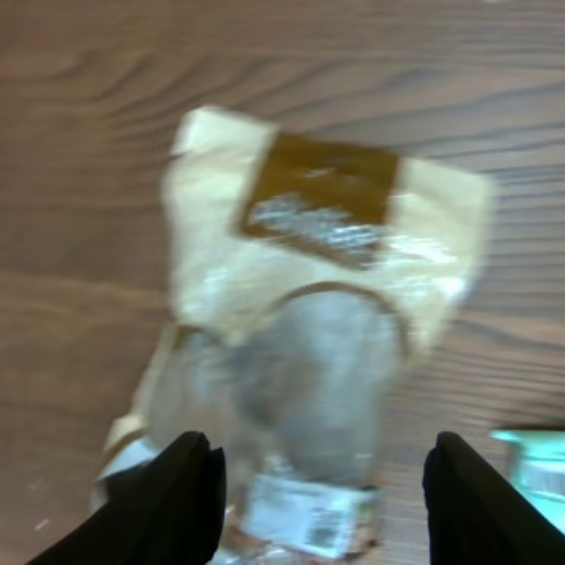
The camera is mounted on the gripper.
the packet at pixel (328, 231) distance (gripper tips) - 6.1in
